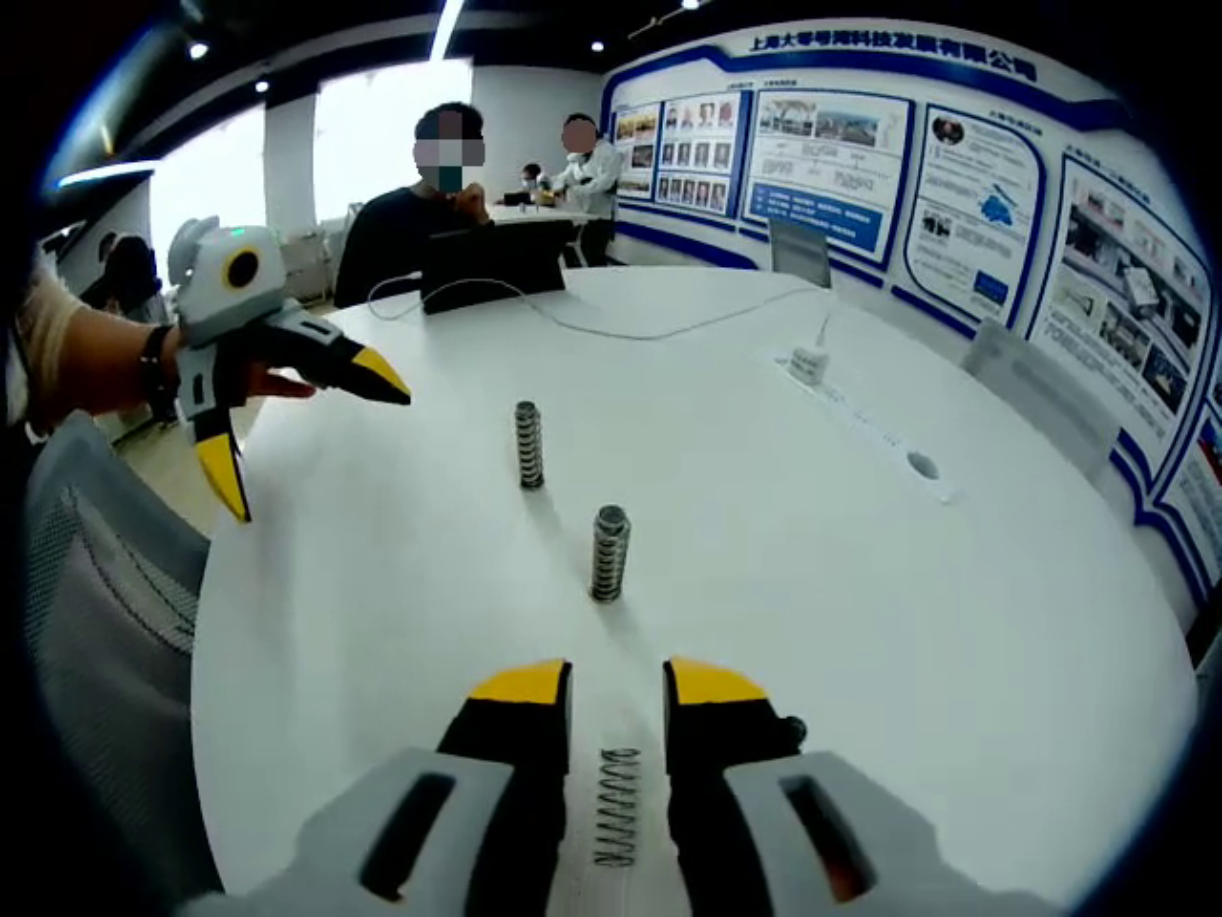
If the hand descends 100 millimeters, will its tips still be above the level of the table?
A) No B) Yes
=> A
